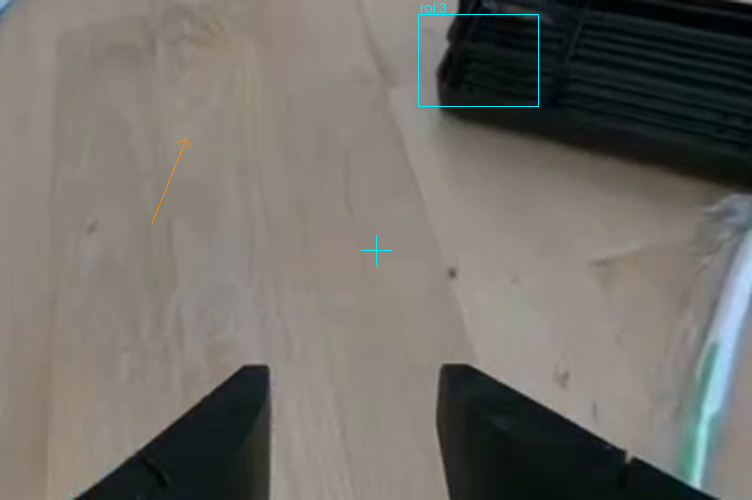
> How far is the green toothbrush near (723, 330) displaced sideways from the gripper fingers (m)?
Right by 0.124 meters
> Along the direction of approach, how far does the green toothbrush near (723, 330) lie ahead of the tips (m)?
Approximately 0.106 meters
